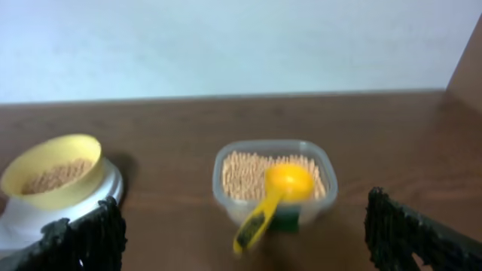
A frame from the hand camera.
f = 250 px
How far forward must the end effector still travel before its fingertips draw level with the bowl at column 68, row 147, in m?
0.262 m.

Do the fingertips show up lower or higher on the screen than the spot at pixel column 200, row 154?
Lower.

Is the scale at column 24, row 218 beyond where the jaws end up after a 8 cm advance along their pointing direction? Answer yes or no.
Yes.

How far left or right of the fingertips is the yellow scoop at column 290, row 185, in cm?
6.6 cm right.

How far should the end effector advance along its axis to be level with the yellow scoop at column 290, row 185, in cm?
18.9 cm.

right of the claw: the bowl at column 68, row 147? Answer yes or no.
No.

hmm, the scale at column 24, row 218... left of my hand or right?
Left.

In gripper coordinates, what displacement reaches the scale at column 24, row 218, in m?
0.283 m left, then 0.162 m down, then 0.170 m forward.

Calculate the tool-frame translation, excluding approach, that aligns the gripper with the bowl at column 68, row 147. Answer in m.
0.268 m left, then 0.106 m down.

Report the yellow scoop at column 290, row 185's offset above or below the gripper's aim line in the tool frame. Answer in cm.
12.0 cm down.

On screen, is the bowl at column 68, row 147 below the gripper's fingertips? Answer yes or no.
No.

